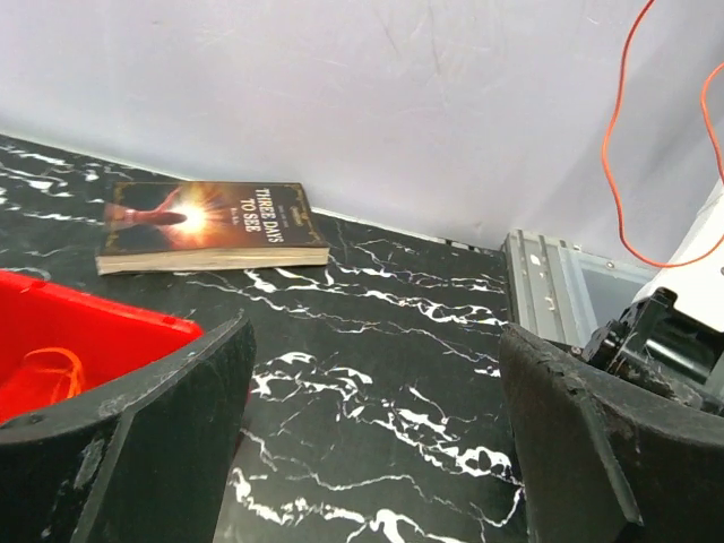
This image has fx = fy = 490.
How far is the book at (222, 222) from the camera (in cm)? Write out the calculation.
Actual size ≈ 20.3 cm
Endpoints: (104, 227), (312, 219)
Size in the image = √((312 − 104)² + (227 − 219)²) = 208 px
Depth = focal length × actual size / size in the image = 490 × 20.3 / 208 = 47.8 cm
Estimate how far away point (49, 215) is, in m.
0.474
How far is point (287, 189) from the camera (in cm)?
58.0
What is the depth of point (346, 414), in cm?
37.8
